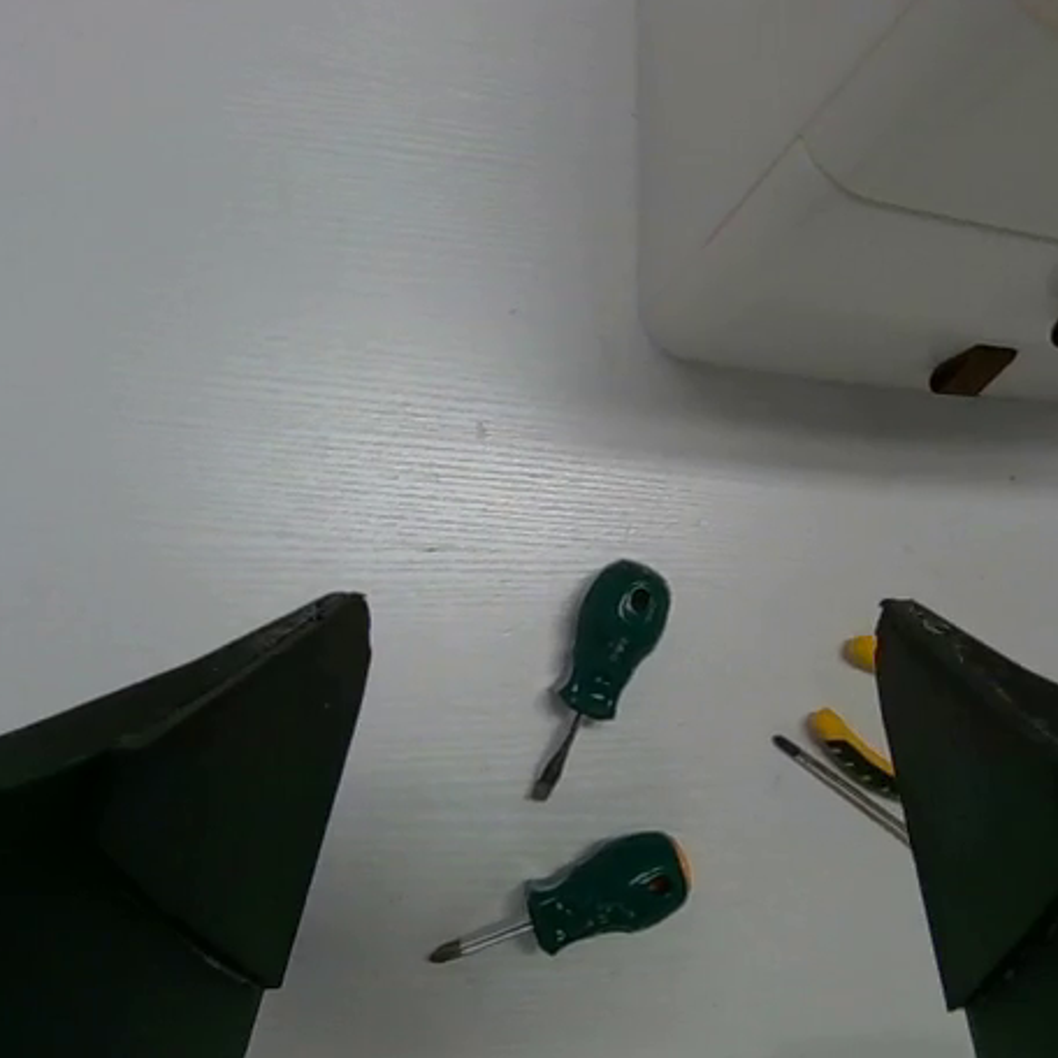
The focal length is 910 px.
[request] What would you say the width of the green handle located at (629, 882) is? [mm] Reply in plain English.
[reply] That'd be about 30 mm.
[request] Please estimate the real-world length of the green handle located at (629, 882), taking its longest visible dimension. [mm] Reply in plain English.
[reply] 60 mm.
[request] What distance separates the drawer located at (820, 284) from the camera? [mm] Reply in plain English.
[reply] It's roughly 313 mm from the lens.
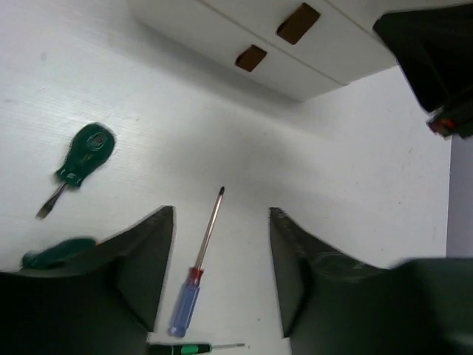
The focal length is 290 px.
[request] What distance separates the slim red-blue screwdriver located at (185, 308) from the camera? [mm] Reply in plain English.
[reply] It's roughly 313 mm from the lens.
